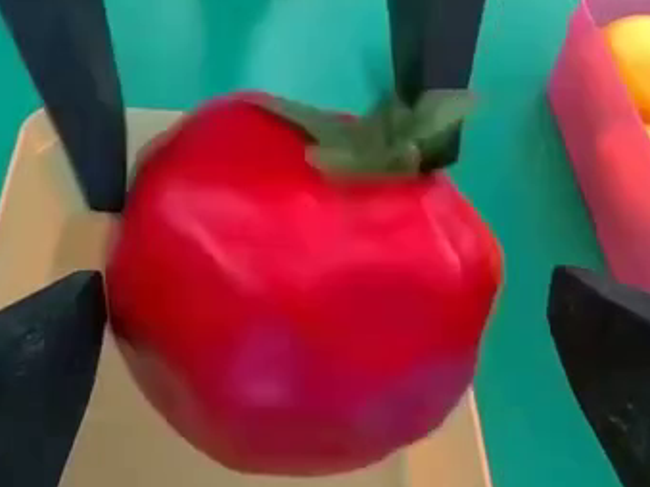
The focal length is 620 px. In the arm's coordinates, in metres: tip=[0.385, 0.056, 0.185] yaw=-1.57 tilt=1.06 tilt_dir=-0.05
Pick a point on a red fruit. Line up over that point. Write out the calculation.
Red fruit: pixel (303, 278)
Spot straight below the gripper: (316, 302)
Offset right in the picture ~ -0.006 m
Offset up in the picture ~ -0.009 m, ignoring height (the point only appears above the landing spot because of the viewpoint)
Picture right, in the arm's axes = (cos(yaw), sin(yaw)) = (cos(-1.57), sin(-1.57)) = (0.001, -1.000)
Picture up, in the arm's axes = (-sin(yaw), cos(yaw)) = (1.000, 0.001)
Move = offset right * picture right + offset up * picture up = -0.006 * (0.001, -1.000) + (-0.009) * (1.000, 0.001) = (-0.009, 0.006) m
New position = tip + move = (0.385, 0.056) + (-0.009, 0.006) = (0.376, 0.062) m
Length of the move = sqrt((-0.009)**2 + 0.006**2) = 0.011 m
Lined up already (within 0.02 m)? 0.011 < 0.02, so yes
